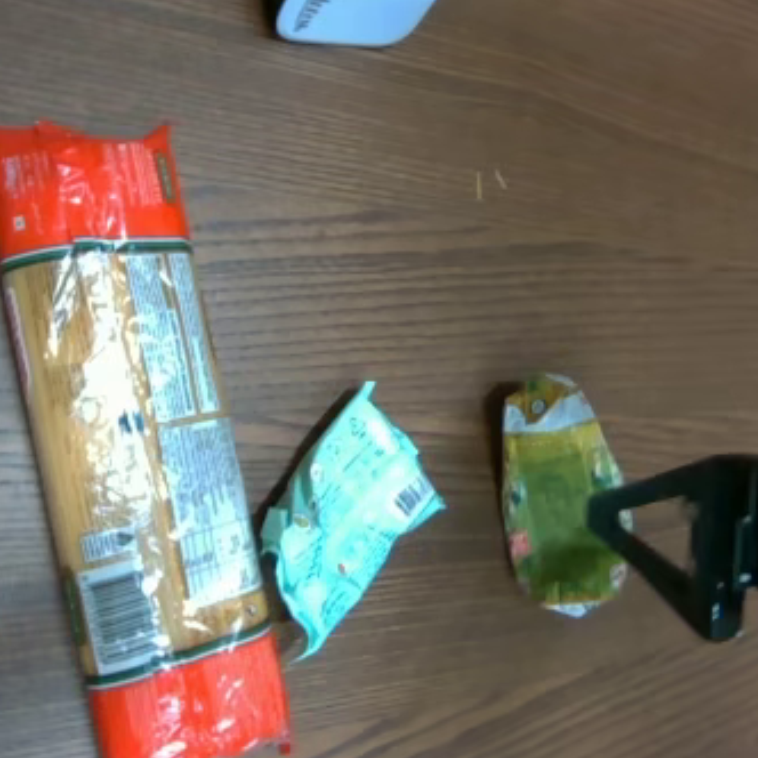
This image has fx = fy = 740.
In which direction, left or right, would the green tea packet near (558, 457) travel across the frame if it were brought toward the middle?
Left

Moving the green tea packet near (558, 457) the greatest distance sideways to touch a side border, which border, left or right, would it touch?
Left

